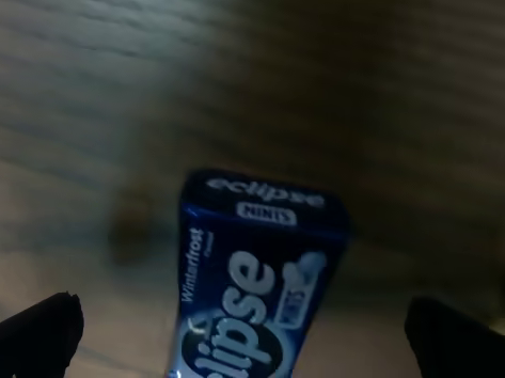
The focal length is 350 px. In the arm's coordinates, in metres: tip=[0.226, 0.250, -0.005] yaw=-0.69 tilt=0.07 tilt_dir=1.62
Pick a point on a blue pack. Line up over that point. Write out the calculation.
Blue pack: at (255, 282)
Going straight down, the gripper lands at: (249, 296)
Error right in the picture ≈ 0.001 m
Error up in the picture ≈ 0.015 m
Picture right, in the arm's axes = (cos(yaw), sin(yaw)) = (cos(-0.69), sin(-0.69)) = (0.771, -0.637)
Picture up, in the arm's axes = (-sin(yaw), cos(yaw)) = (0.637, 0.771)
Move = error right · picture right + error up · picture up = 0.001 · (0.771, -0.637) + 0.015 · (0.637, 0.771) = (0.010, 0.011) m
Goal = tip + move = (0.226, 0.250) + (0.010, 0.011) = (0.236, 0.261) m
Length of the move = √(0.010² + 0.011²) = 0.015 m
Lined up before moving (within 0.02 m)? 0.015 < 0.02, so yes
